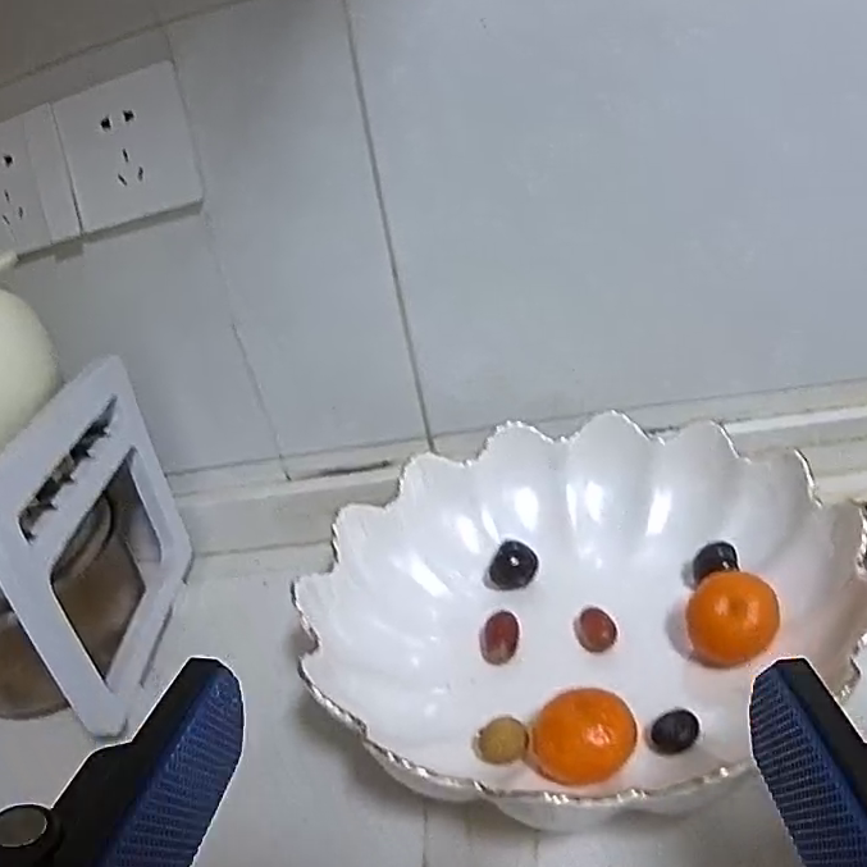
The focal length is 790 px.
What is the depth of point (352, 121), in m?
0.420
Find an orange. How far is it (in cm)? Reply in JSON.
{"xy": [585, 730], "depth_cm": 31.6}
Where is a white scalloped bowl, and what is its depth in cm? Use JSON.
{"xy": [615, 510], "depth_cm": 48.2}
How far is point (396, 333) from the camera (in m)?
0.488
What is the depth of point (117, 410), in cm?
45.5
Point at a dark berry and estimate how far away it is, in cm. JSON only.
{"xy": [515, 562], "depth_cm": 45.0}
